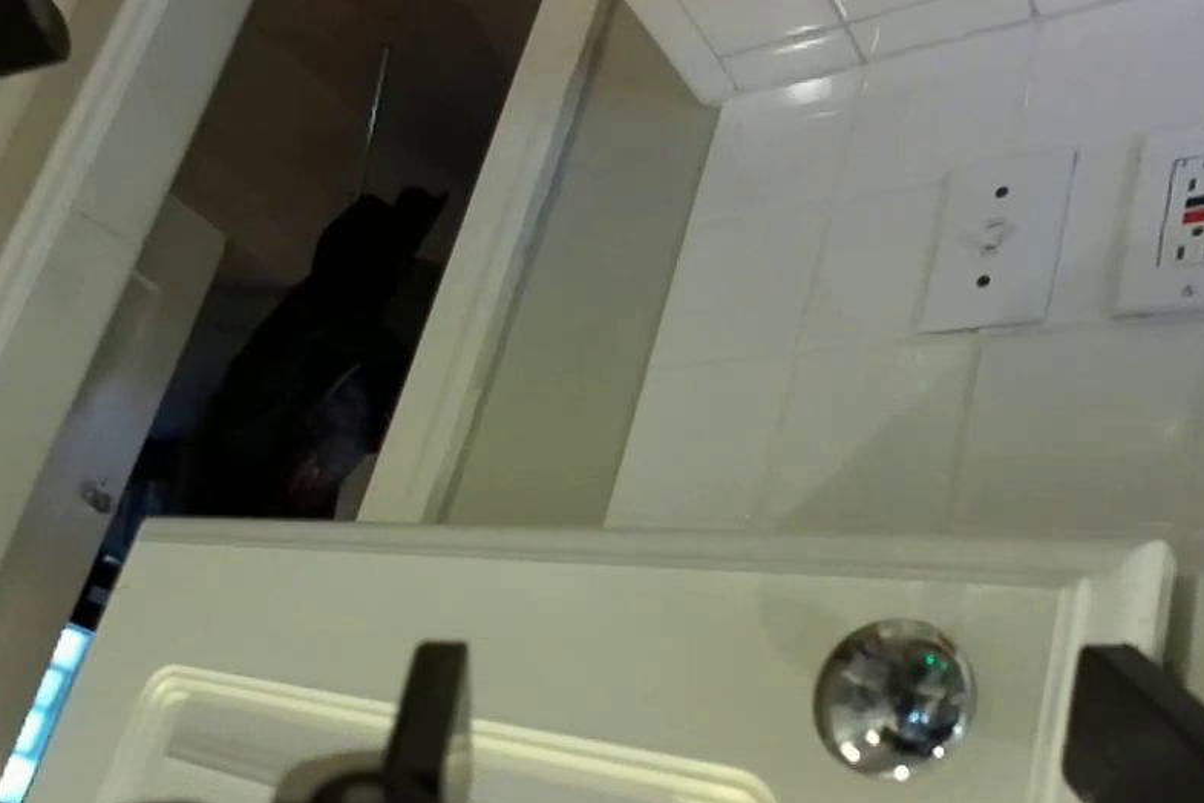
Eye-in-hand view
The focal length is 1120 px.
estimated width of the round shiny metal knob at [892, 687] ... 3.1 cm
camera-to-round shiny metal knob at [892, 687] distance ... 21.3 cm
